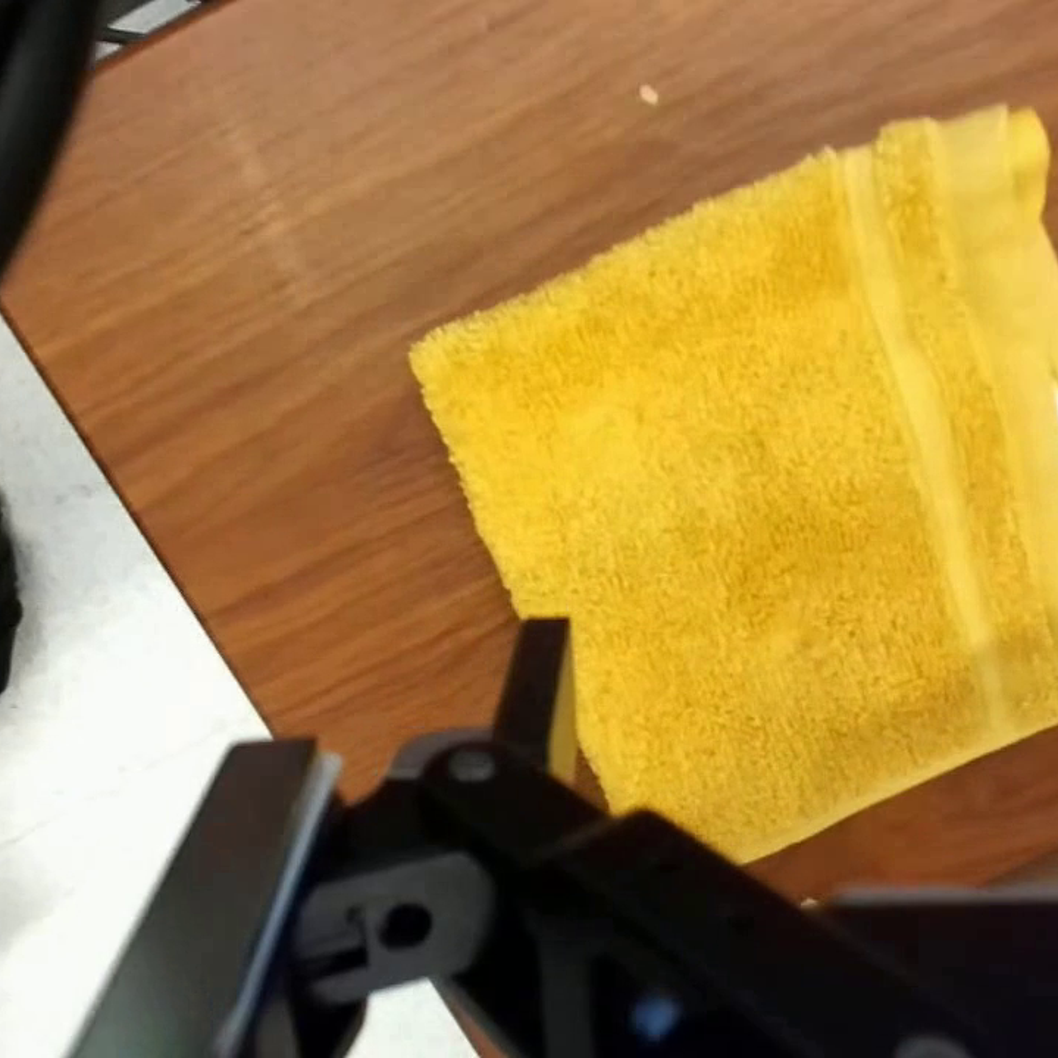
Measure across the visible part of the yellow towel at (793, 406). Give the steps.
Physical size ≈ 17.9 cm
Opposite edges: (703, 203), (953, 764)
Apparent size = √((953 - 703)² + (764 - 203)²) = 614 px
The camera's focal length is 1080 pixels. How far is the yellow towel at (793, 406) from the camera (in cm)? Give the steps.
Distance = focal length · physical size / apparent size = 1080 · 17.9 / 614 = 31.5 cm
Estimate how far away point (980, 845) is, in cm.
35.5
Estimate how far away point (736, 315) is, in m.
0.295
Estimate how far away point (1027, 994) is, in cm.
8.2
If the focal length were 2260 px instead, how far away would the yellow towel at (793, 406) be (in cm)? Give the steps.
Distance = focal length · physical size / apparent size = 2260 · 17.9 / 614 = 65.9 cm
